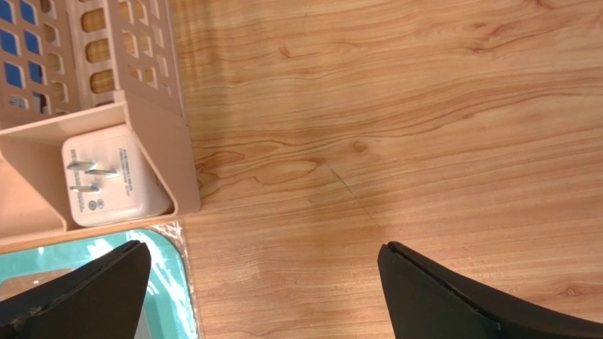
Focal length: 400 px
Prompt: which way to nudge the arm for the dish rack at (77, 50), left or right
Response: That's left.

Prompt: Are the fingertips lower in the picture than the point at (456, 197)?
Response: Yes.

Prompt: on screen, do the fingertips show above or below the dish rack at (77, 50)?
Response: In the image, the fingertips are below the dish rack at (77, 50).

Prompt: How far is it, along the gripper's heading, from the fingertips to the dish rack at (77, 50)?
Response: Around 8.0 inches to go.

